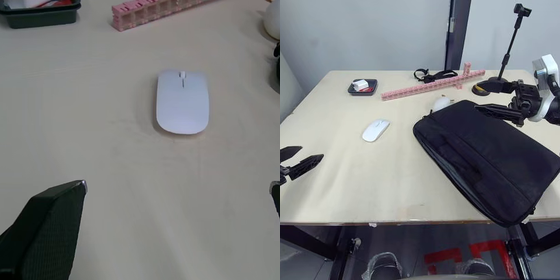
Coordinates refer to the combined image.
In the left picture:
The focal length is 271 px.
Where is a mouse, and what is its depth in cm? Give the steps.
Pixel: (182, 102)
Edges: (155, 102), (209, 102)
Size in the image = 209 − 155 = 54 px
Physical size ≈ 5.7 cm
Distance from the camera = focal length × physical size ÷ size in the image = 271 × 5.7 ÷ 54 = 28.6 cm
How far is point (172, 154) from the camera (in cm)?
24.6
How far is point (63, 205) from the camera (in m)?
0.079
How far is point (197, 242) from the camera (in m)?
0.187
